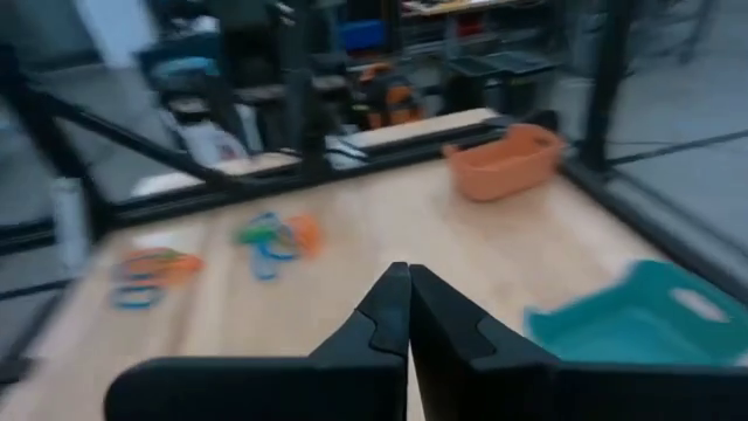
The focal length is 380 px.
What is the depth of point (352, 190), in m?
0.626
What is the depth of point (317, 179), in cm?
64.5
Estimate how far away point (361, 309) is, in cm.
7.5
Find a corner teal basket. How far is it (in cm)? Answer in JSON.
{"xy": [660, 319], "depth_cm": 34.3}
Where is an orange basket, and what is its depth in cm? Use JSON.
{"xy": [507, 165], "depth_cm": 51.4}
